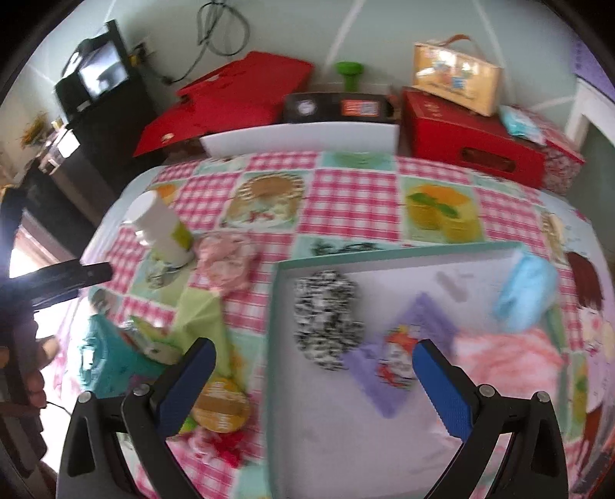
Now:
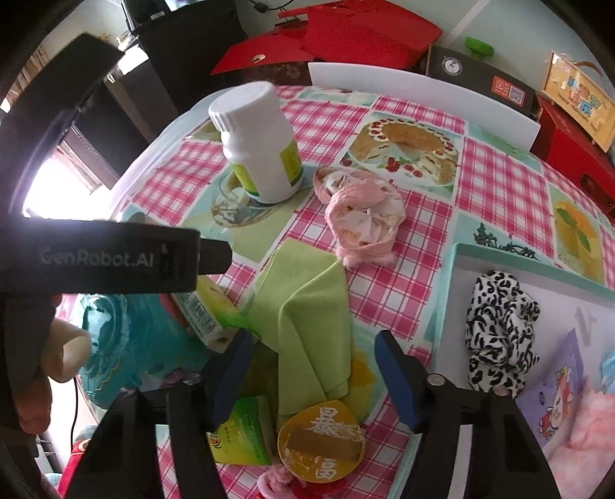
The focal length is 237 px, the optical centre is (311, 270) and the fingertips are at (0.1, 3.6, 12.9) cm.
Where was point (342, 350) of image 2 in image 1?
[222, 348]
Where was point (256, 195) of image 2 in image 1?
[170, 264]
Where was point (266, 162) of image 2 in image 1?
[166, 242]
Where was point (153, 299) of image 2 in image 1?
[117, 336]
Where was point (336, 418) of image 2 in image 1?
[224, 388]
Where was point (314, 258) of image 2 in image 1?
[202, 296]
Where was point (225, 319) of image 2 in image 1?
[158, 341]
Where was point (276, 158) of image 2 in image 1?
[170, 239]
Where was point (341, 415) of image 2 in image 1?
[228, 386]
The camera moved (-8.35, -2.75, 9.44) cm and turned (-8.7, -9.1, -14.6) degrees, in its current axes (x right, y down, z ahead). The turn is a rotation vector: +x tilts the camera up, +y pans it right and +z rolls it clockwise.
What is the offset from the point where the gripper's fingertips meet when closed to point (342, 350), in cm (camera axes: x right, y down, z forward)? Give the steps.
In image 1: (222, 348)
Lens distortion: too large to triangulate
Estimated depth ≈ 13.9 cm
Right of the camera ≈ 1.9 cm
Down from the camera ≈ 4.9 cm
From the fingertips = (right, down, depth) − fingertips = (1.9, 4.9, 13.9) − (0.1, 3.6, 12.9) = (1.8, 1.3, 1.0) cm
Would closing now pinch that exact spot? maybe
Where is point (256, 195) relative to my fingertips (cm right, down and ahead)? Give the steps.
In image 1: (170, 264)
Lens distortion: too large to triangulate
Estimated depth ≈ 19.7 cm
Right of the camera ≈ -4.8 cm
Down from the camera ≈ -6.6 cm
From the fingertips = (right, down, depth) − fingertips = (-4.8, -6.6, 19.7) − (0.1, 3.6, 12.9) = (-4.9, -10.2, 6.8) cm
Would closing now pinch that exact spot? no
